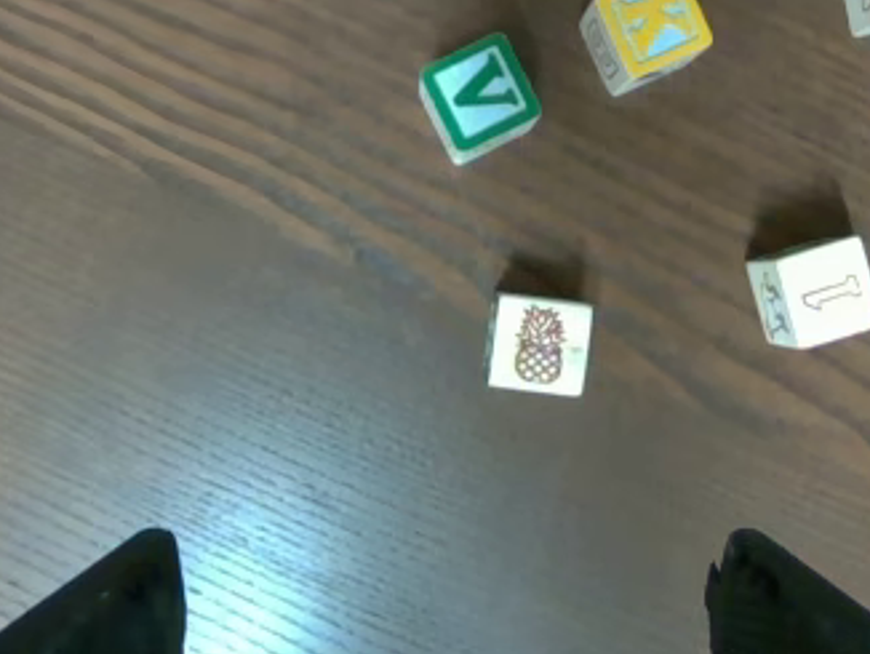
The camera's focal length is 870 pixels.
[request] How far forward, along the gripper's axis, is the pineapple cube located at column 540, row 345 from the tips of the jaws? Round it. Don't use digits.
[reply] seven inches
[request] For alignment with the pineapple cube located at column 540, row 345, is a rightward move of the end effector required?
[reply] yes
